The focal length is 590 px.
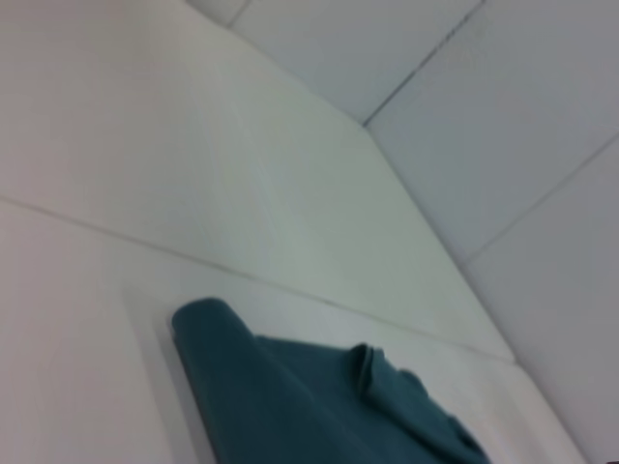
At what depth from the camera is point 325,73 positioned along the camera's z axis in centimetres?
107.2

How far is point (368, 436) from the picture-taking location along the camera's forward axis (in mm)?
433

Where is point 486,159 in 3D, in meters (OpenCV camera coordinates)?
(0.314, -0.132, 1.013)

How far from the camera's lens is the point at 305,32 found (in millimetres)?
994

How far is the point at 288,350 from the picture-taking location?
1.442 ft

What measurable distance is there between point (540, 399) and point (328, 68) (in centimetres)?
64.9

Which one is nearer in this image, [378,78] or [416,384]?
[416,384]

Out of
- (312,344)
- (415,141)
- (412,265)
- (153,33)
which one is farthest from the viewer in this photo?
(415,141)

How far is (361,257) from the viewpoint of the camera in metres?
0.700

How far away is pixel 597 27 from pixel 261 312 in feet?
2.542

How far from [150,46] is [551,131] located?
0.633 meters

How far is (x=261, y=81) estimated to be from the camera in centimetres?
88.7

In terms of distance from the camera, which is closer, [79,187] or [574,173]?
[79,187]

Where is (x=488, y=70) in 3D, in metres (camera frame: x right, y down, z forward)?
(0.325, -0.292, 1.041)

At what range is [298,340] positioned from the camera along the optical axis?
462 mm

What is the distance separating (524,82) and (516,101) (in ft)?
0.106

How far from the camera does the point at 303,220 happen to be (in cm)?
64.7
